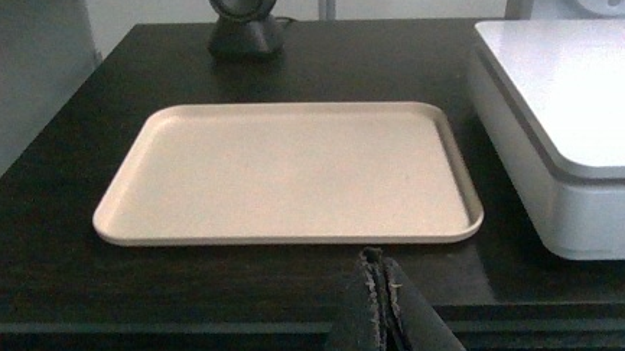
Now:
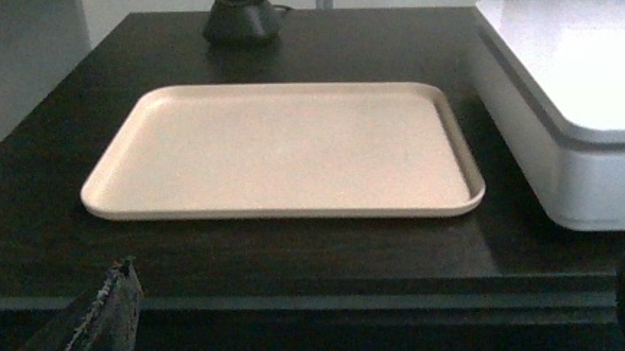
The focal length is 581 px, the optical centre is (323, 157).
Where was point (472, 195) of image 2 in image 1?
[471, 222]
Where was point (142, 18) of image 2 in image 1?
[148, 29]
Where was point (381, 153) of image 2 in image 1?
[383, 176]
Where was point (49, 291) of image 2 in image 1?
[65, 317]
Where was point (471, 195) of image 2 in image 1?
[470, 222]
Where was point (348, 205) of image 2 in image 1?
[351, 231]
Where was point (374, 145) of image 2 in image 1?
[376, 167]
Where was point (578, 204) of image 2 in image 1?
[571, 235]
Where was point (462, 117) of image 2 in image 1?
[462, 139]
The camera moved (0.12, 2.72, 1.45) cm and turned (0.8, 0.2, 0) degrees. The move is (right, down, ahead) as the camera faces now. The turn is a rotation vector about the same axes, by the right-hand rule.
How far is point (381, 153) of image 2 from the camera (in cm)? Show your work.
In image 1: (383, 176)
Lens distortion: small
With the camera's turn undone = (383, 176) rotated by (-0.8, -0.2, 0) degrees = (381, 184)
Shift in y = 184 - 153 = 31 px
Pixels from centre = 184 - 157 = 27 px
Depth = (focal length * move down - pixels from centre * move ahead) / shift = (581 * 2.72 - 27 * 1.45) / 31 = (1580.32 - 39.15) / 31 = 1541.17 / 31 = 49.7 cm
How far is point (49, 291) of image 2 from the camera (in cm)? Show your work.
In image 1: (65, 317)
Lens distortion: small
With the camera's turn undone = (65, 317) rotated by (-0.8, -0.2, 0) degrees = (62, 326)
Shift in y = 326 - 291 = 35 px
Pixels from centre = 326 - 157 = 169 px
Depth = (focal length * move down - pixels from centre * move ahead) / shift = (581 * 2.72 - 169 * 1.45) / 35 = (1580.32 - 245.05) / 35 = 1335.27 / 35 = 38.2 cm
